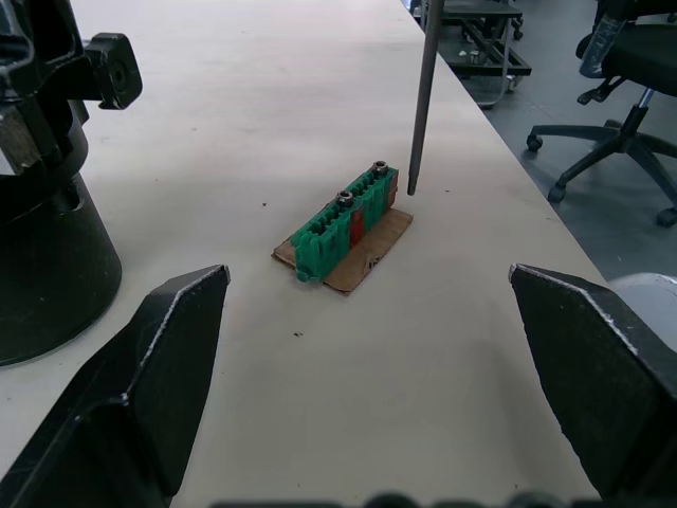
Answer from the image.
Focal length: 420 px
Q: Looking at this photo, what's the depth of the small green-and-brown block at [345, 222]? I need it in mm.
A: 118 millimeters
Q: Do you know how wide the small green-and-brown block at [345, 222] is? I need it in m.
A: 0.014 meters
